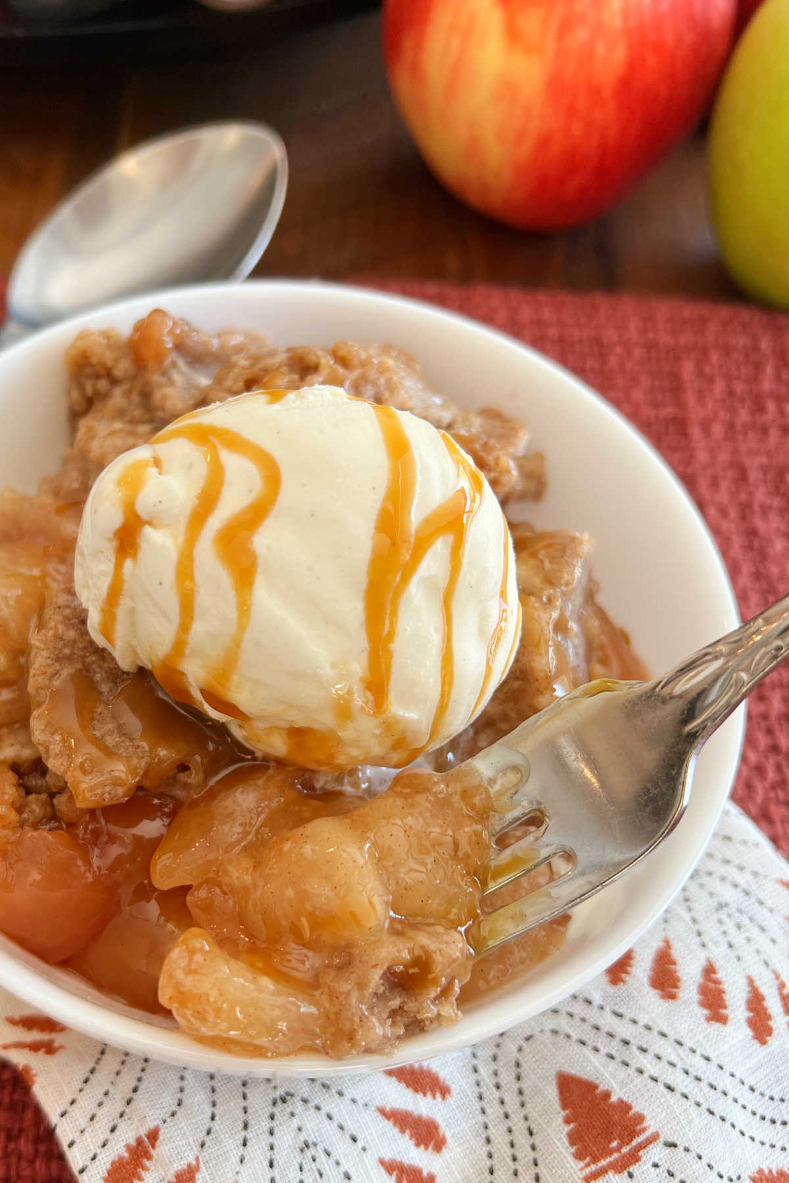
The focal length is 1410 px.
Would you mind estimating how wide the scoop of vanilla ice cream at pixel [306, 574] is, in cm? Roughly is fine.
About 6 centimetres, judging by the image.

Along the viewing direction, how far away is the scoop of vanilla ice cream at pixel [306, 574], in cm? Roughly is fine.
19 centimetres, roughly.

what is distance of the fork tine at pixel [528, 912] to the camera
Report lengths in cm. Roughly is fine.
Close to 20 centimetres.

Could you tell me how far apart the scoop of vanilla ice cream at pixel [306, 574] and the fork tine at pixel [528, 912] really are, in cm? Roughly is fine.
I get 6 centimetres.

